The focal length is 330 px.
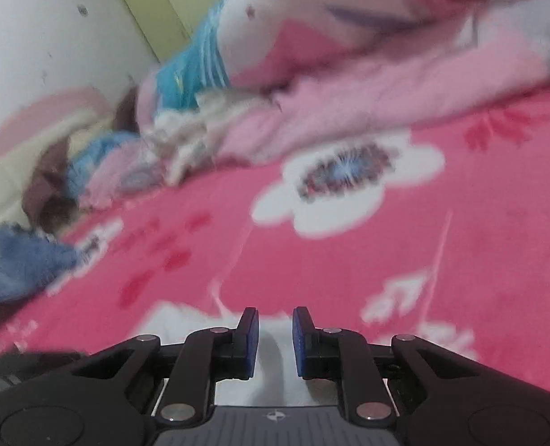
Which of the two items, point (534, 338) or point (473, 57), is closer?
point (534, 338)

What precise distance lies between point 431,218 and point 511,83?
0.901 ft

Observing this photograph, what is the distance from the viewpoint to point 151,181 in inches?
32.04

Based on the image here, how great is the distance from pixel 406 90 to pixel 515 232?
12.10 inches

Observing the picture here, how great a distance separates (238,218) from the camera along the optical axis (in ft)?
1.423

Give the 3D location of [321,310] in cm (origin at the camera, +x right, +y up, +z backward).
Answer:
(3.2, -6.0, -22.4)

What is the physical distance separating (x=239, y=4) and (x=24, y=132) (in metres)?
1.173

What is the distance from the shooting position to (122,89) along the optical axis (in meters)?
1.777

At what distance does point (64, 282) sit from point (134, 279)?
0.958 ft

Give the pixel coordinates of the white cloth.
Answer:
(270, 359)

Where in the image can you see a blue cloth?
[24, 265]

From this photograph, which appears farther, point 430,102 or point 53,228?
point 53,228

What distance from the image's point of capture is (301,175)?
0.451m

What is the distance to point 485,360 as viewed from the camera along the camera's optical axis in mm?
132

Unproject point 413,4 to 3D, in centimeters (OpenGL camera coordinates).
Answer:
(22.9, 36.9, -43.9)

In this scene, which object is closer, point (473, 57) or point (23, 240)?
point (473, 57)

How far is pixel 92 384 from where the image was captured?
0.060m

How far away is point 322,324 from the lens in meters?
0.210

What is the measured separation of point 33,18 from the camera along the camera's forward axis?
123.8cm
